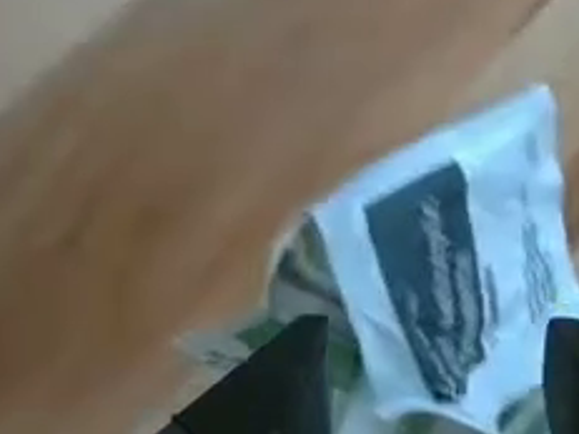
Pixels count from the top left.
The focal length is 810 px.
farther from lens, the spot at pixel (535,156) or the spot at pixel (73,154): the spot at pixel (535,156)
nearer of the spot at pixel (374,412) and the spot at pixel (189,134): the spot at pixel (189,134)
measured depth of the spot at pixel (427,121): 0.123 m
the spot at pixel (286,104) distance to camera: 0.111 m
the spot at pixel (327,294) distance from viewpoint: 0.122 m
